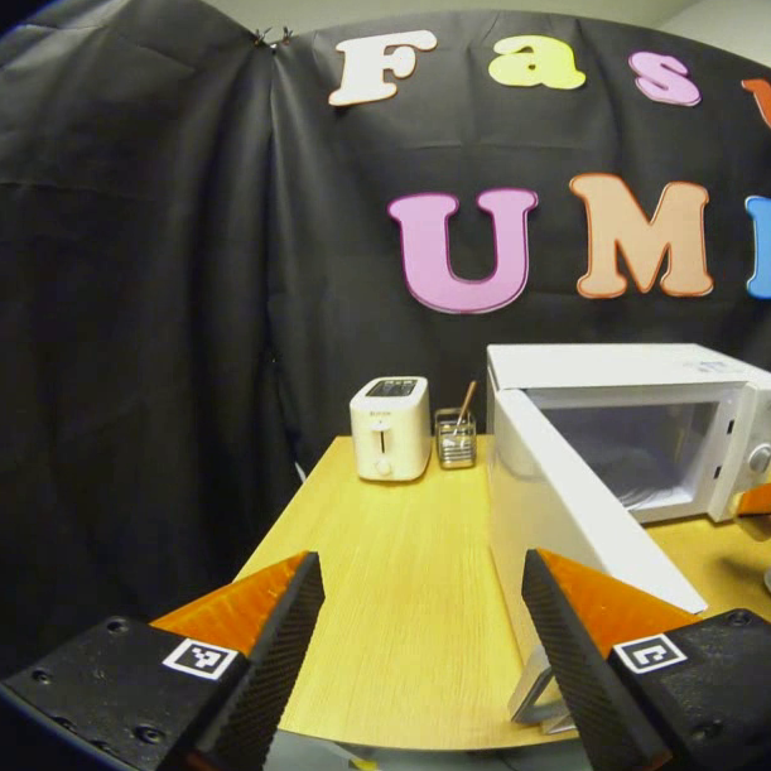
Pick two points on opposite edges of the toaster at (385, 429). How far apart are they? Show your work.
Physical size ≈ 13.1 cm
Endpoints: (351, 431), (429, 427)
Size in pixels = sqrt((429 - 351)^2 + (431 - 427)^2) = 78 px
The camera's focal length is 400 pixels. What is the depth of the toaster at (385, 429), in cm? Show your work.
Depth = focal length * physical size / size in pixels = 400 * 13.1 / 78 = 67.2 cm
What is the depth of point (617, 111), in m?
0.63
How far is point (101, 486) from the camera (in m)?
0.42
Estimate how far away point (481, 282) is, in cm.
81.4
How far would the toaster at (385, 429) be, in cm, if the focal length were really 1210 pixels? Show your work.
Depth = focal length * physical size / size in pixels = 1210 * 13.1 / 78 = 203.2 cm
